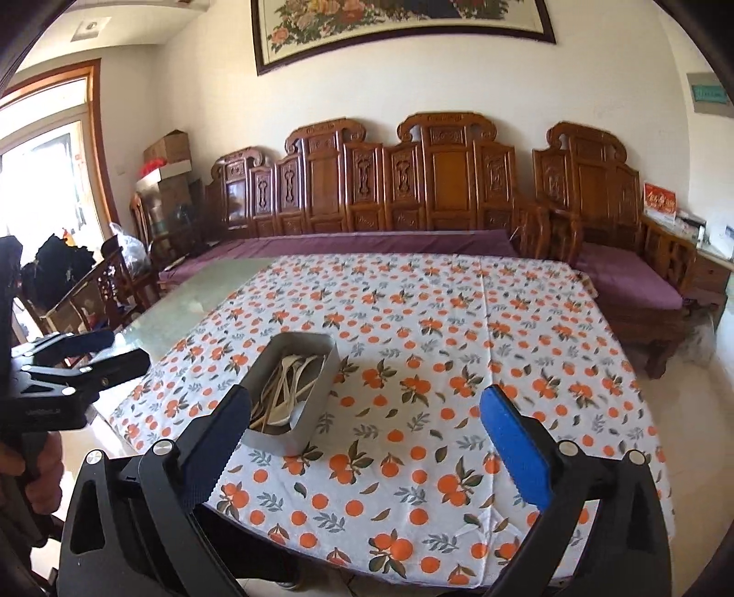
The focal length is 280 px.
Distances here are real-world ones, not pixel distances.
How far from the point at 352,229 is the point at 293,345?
1.17m

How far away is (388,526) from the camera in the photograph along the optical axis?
9.53 inches

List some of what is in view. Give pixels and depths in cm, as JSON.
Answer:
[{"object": "tray", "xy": [316, 408], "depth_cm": 37.8}, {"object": "cloth", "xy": [458, 344], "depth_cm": 48.9}]

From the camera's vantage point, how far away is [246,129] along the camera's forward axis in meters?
1.53

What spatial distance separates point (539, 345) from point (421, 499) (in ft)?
1.14

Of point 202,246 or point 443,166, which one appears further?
point 202,246

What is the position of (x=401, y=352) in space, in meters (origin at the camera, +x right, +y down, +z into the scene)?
(0.063, 0.075, 0.489)

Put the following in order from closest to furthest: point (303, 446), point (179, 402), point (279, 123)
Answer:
point (303, 446) → point (179, 402) → point (279, 123)

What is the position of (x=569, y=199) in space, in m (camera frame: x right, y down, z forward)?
(1.047, -0.562, 1.087)

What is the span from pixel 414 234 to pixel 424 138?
52.6 cm

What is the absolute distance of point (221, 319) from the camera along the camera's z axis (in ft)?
2.18

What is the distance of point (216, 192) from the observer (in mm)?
1785

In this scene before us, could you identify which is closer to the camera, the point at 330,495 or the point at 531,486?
the point at 531,486

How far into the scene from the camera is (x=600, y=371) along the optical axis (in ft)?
1.18

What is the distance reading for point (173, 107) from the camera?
59.97 inches

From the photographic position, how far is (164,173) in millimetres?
1483

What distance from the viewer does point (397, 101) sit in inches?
48.00

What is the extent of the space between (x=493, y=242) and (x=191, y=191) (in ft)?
7.15
